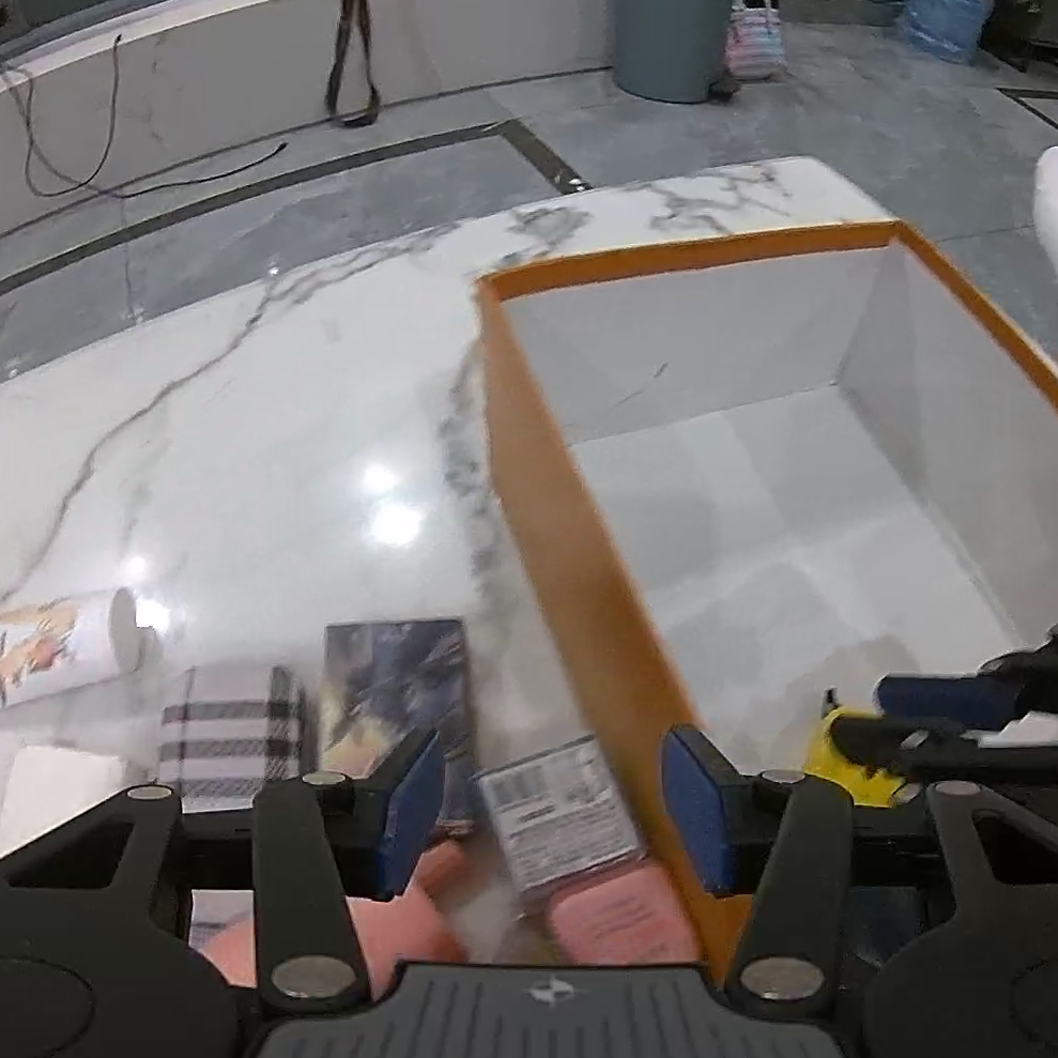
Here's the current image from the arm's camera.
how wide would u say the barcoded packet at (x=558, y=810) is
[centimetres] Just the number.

4.2

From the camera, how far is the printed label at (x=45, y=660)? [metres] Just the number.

0.294

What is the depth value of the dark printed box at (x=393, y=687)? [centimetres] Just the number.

29.6

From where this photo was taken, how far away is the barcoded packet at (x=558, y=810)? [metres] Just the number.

0.248

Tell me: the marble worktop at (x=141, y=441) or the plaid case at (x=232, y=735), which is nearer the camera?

plaid case

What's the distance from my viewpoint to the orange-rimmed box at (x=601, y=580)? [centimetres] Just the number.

23.8

